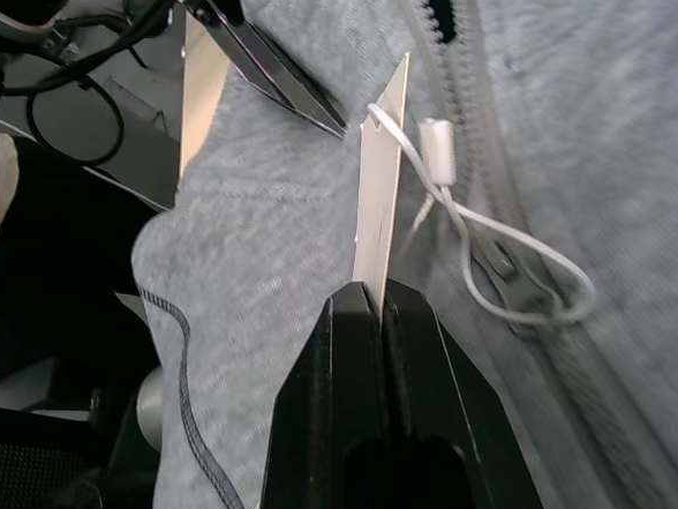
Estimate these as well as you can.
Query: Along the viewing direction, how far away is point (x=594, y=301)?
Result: Close to 8.4 cm.
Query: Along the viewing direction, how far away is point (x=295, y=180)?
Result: Close to 15.1 cm.
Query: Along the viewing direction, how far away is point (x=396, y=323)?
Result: Close to 7.4 cm.
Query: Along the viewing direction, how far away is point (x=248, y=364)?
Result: Close to 12.2 cm.
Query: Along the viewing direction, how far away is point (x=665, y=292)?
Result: Close to 7.8 cm.
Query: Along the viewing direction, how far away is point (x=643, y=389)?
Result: Close to 7.6 cm.
